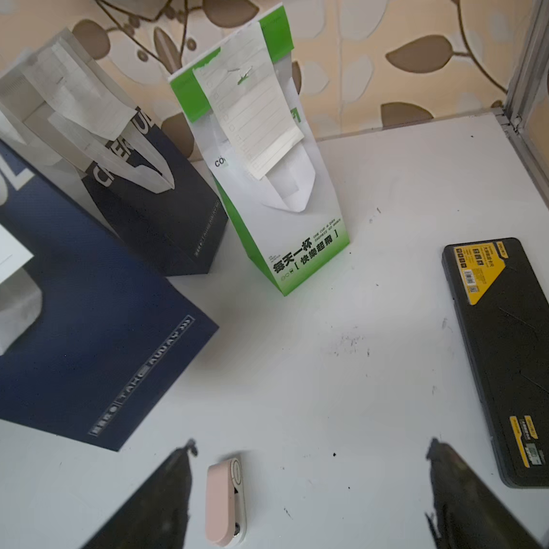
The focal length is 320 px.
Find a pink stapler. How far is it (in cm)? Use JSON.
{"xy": [225, 510], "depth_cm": 29.5}
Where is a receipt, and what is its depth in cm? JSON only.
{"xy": [237, 81], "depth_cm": 28.2}
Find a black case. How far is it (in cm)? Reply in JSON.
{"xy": [536, 400], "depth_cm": 30.0}
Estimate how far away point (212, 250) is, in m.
0.496
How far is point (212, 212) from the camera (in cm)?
51.1
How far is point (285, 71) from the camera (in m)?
0.316
